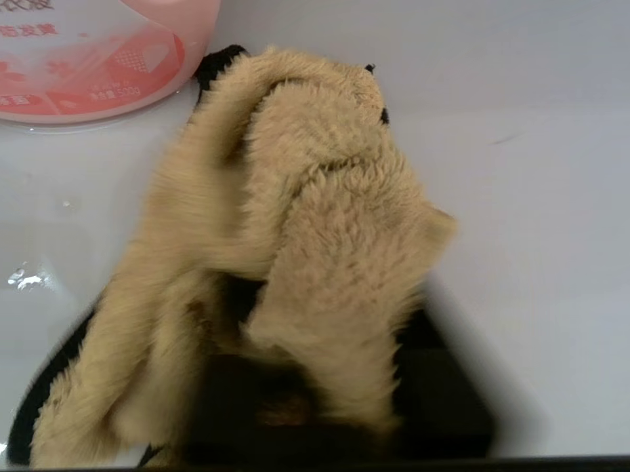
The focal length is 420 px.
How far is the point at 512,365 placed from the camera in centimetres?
16.0

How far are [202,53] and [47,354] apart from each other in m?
0.114

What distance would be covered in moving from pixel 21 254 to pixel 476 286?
0.524 feet

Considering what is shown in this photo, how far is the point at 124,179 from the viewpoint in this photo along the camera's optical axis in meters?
0.141

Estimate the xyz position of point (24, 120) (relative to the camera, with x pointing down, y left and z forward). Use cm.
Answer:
(-3.9, 9.7, 13.2)

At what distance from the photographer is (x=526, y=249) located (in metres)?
0.167

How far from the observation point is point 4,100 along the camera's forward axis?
0.389 ft

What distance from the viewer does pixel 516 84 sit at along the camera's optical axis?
0.177 meters

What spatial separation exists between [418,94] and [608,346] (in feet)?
0.392

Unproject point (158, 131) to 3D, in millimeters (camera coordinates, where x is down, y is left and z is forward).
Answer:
(-37, 55, 145)

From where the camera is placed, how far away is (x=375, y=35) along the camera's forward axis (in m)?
0.171

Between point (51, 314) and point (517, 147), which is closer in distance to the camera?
point (51, 314)

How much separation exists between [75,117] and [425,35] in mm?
137

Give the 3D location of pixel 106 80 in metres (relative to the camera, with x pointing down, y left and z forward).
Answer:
(-0.046, 0.062, 0.120)

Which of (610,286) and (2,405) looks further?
(610,286)

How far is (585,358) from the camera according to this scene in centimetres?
16.5

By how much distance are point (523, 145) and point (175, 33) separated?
0.135m

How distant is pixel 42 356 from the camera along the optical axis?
12.9 cm

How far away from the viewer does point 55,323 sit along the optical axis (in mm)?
132

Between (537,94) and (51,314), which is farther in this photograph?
(537,94)

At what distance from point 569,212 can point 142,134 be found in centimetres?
16.4
